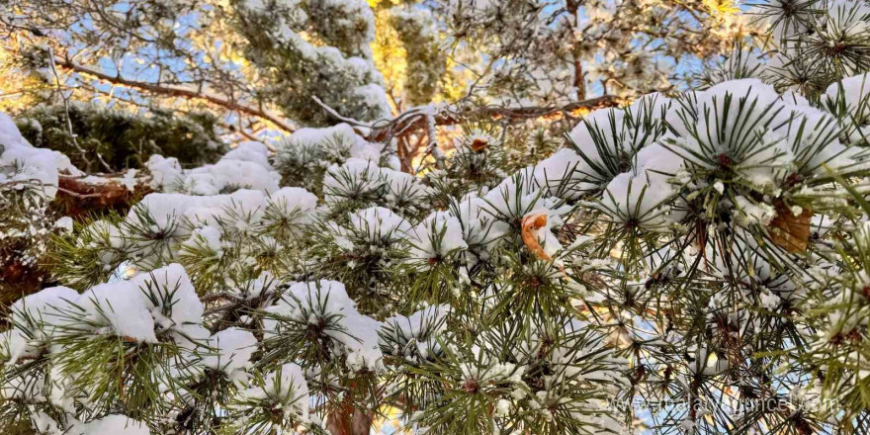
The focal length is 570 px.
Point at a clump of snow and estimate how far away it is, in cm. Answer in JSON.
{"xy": [218, 173], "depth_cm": 93.0}
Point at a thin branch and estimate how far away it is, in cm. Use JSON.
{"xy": [175, 92], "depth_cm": 151.8}
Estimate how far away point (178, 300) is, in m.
0.508
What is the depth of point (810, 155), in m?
0.389
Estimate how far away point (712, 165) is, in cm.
40.3
